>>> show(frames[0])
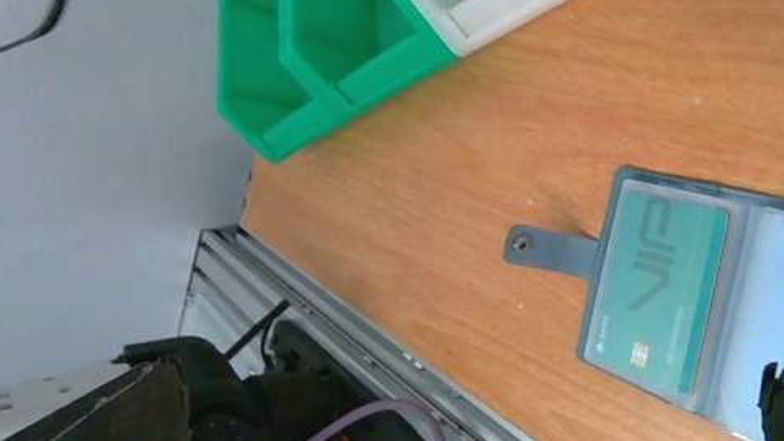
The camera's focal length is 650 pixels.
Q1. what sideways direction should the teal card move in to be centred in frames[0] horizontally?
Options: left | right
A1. left

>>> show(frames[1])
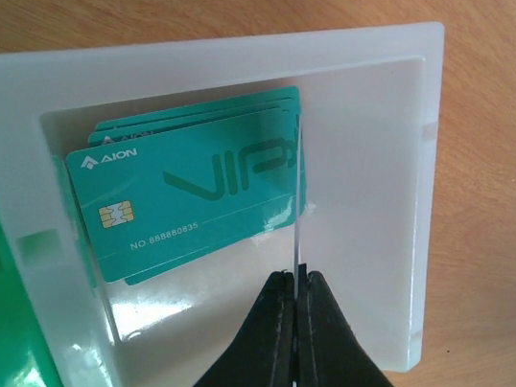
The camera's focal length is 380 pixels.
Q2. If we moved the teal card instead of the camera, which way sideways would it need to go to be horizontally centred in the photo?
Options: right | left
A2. right

